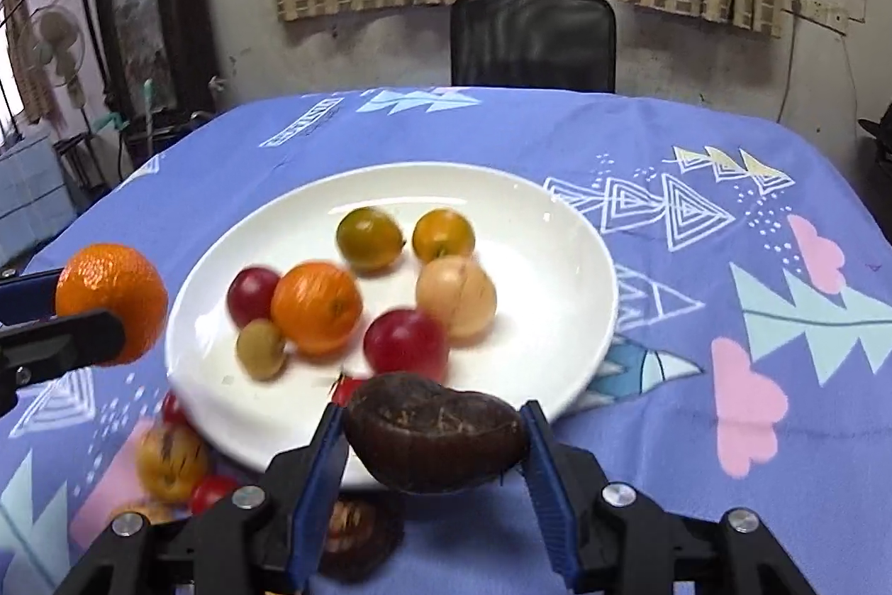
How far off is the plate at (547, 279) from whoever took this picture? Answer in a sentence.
From where the picture was taken, the plate at (547, 279) is about 25.3 centimeters away.
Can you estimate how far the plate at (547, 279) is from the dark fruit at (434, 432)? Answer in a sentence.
Taking depth into account, the dark fruit at (434, 432) and the plate at (547, 279) are 17.4 centimeters apart.
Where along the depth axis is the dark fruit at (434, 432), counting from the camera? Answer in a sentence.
The dark fruit at (434, 432) is at a depth of 9.9 centimeters.
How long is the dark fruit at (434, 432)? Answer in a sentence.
The length of the dark fruit at (434, 432) is about 4.5 centimeters.
